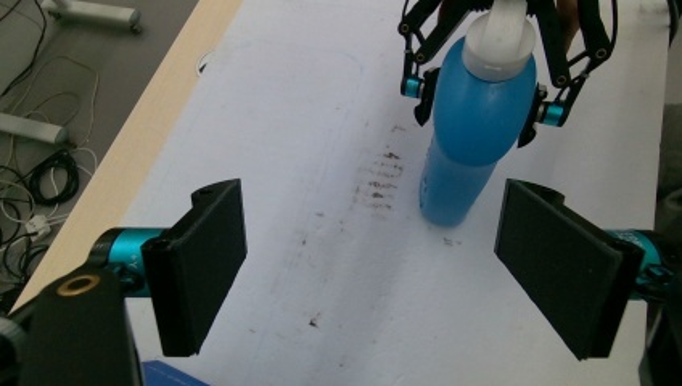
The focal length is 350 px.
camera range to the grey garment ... no grey garment in view
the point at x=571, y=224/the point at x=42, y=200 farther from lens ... the point at x=42, y=200
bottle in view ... yes
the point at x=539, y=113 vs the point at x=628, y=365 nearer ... the point at x=539, y=113
